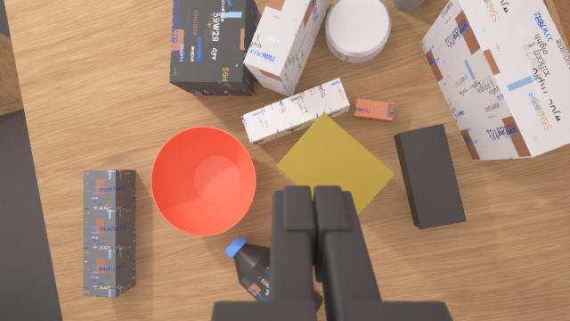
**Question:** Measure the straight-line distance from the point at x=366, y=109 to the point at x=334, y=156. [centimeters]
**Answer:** 19 centimetres

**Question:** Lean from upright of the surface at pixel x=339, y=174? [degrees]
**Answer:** 90 deg

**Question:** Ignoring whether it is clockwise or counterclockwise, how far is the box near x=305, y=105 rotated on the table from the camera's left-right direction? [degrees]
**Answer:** 20 deg

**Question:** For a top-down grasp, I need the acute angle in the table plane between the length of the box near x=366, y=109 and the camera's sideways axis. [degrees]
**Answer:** 8 deg

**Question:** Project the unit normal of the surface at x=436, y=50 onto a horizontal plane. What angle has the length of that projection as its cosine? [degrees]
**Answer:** 0 deg

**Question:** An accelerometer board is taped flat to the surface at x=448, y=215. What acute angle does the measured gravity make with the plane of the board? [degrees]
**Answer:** 90 deg

